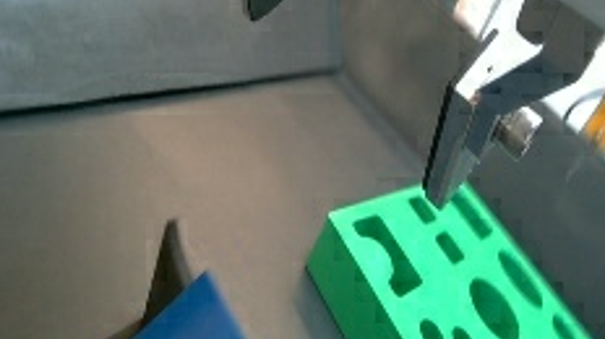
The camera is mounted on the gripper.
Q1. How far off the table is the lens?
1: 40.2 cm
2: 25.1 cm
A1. 2: 25.1 cm

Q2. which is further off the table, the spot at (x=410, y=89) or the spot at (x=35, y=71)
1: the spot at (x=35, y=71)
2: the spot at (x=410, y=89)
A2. 2: the spot at (x=410, y=89)

